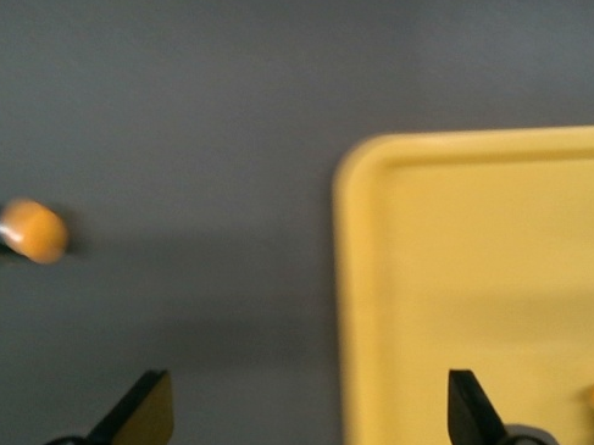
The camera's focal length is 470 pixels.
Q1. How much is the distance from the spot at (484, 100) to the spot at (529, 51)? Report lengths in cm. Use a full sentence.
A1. The Euclidean distance from the spot at (484, 100) to the spot at (529, 51) measures 4.3 centimeters.

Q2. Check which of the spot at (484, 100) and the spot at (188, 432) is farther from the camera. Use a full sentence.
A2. In this photo, of the spot at (484, 100) and the spot at (188, 432), the more distant one is the spot at (188, 432).

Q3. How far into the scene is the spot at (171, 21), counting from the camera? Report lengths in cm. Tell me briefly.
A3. The depth of the spot at (171, 21) is 32.9 centimeters.

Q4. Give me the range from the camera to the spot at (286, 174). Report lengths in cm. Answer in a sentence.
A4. The distance between the camera and the spot at (286, 174) comes out to 34.3 centimeters.

